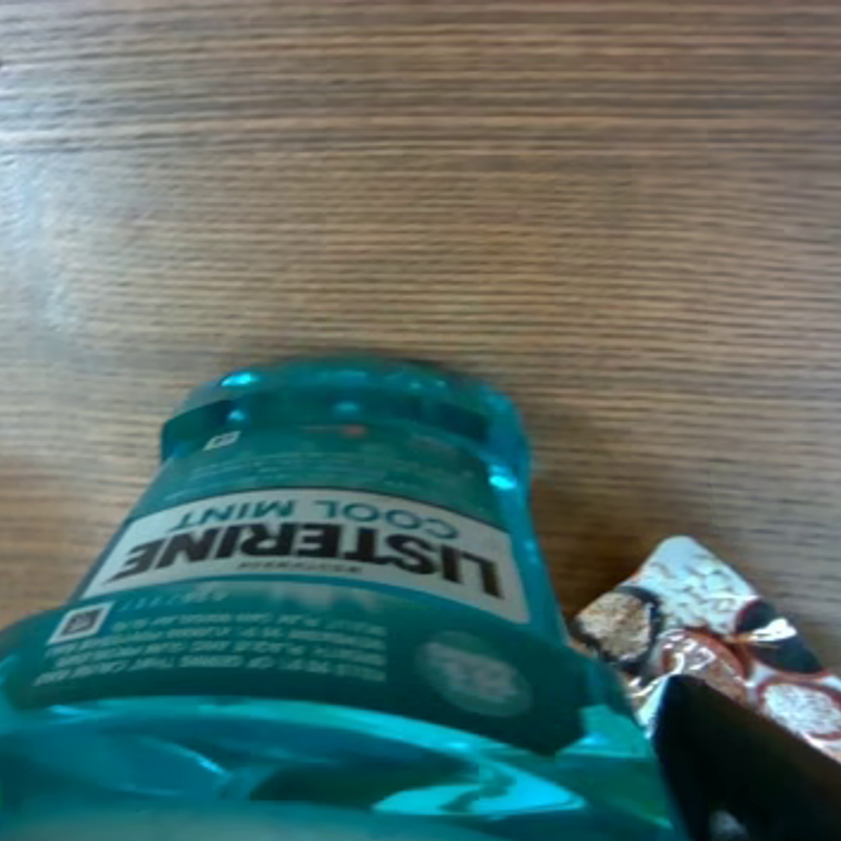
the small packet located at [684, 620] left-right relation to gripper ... right
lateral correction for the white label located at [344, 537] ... 0.3 cm to the right
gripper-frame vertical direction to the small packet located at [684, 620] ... down
